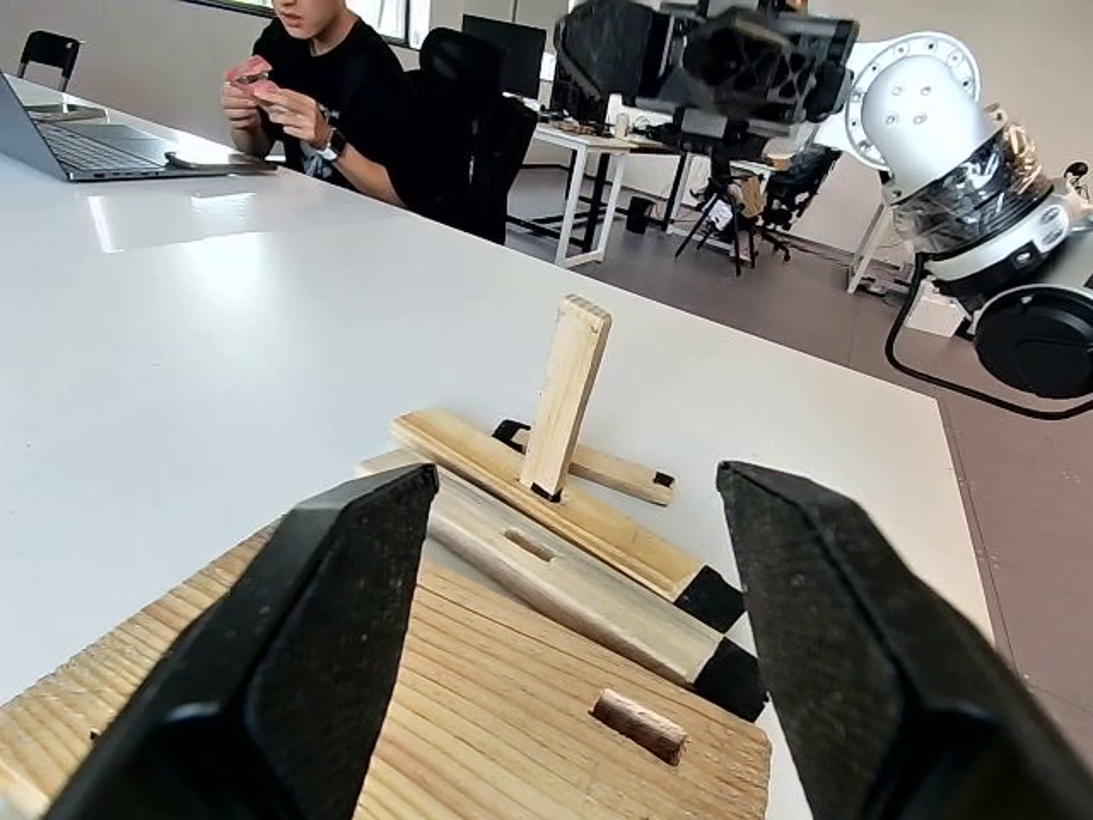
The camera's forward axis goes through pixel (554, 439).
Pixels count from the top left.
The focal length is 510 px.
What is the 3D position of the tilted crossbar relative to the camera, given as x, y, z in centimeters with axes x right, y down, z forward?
(0.2, -2.3, 26.5)
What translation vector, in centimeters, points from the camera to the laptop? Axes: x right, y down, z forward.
(-68.1, -45.0, 76.1)
